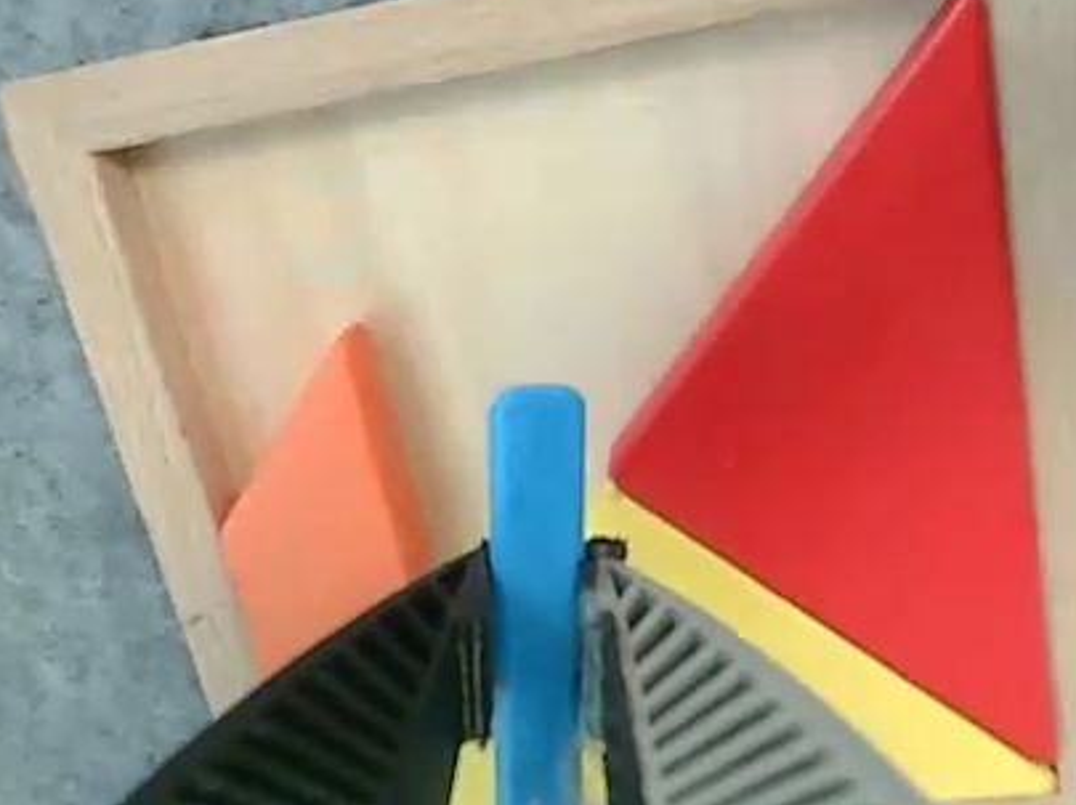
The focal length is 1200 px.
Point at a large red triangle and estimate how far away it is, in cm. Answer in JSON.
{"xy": [875, 381], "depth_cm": 13.6}
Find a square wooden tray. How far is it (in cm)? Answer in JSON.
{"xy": [569, 9], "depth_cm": 13.0}
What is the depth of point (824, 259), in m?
0.132
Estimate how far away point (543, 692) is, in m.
0.123
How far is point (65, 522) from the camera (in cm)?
17.2
